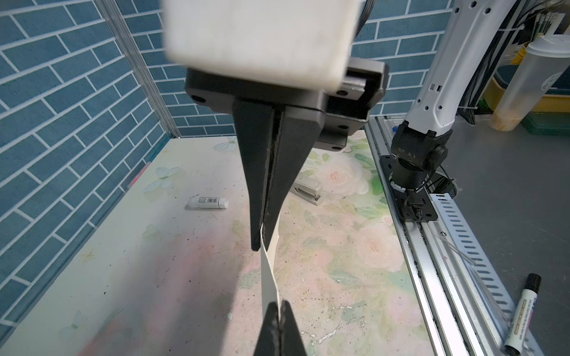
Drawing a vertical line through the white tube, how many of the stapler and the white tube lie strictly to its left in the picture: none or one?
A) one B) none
B
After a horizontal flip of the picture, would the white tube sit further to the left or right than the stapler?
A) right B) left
A
